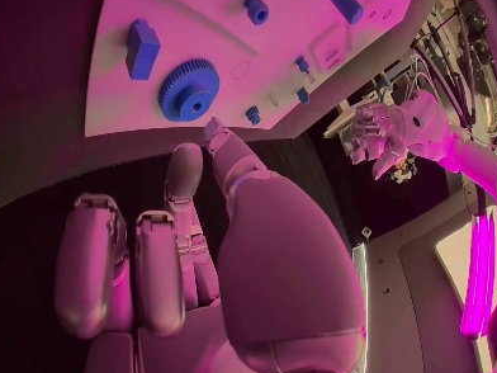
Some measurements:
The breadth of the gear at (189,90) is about 5.8 cm.
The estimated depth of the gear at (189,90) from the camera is 13.4 cm.
